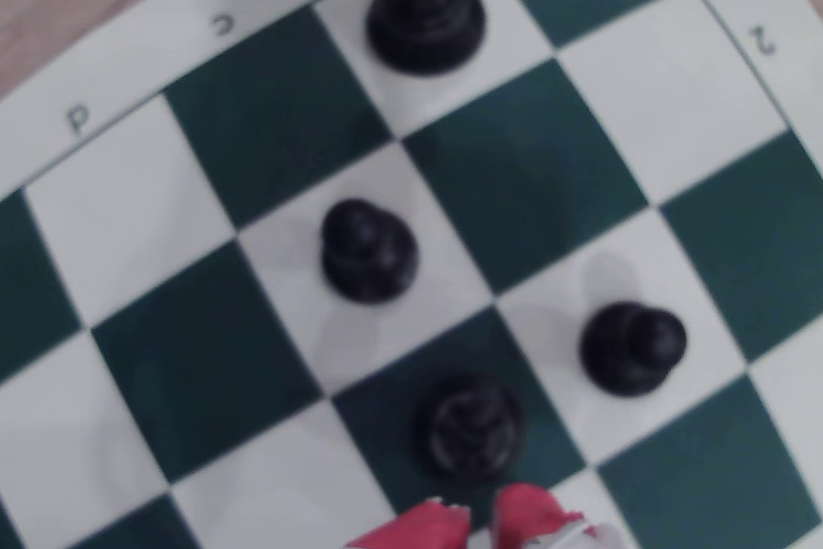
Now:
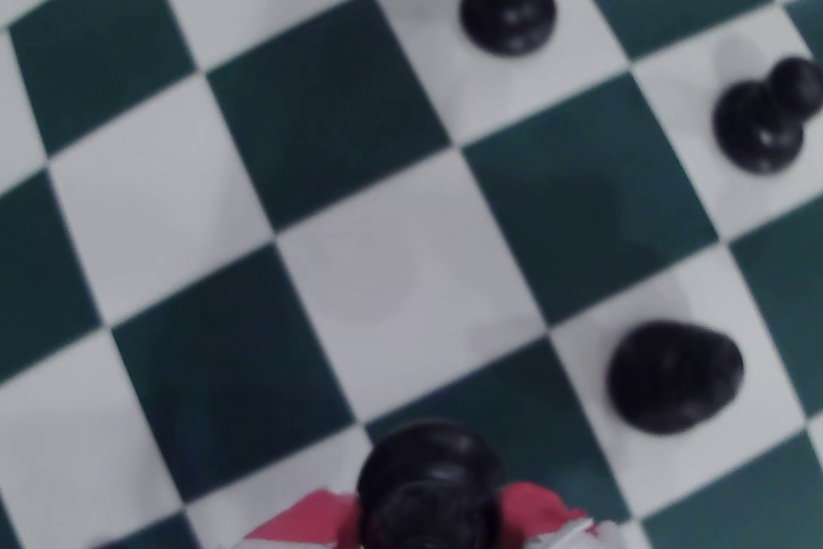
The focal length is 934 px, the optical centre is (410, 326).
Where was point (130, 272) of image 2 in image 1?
[45, 521]
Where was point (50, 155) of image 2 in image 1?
out of view
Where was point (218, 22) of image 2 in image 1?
[92, 276]
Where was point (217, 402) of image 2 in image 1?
out of view
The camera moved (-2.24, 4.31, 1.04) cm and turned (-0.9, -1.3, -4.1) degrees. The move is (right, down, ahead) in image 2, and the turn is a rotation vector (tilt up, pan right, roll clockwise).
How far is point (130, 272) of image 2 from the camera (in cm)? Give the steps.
In image 1: (45, 521)
Lens distortion: too large to triangulate
Estimated depth ≈ 17.1 cm
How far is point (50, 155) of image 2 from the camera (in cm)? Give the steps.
In image 1: out of view, so can't triangulate
Estimated depth ≈ 17.5 cm
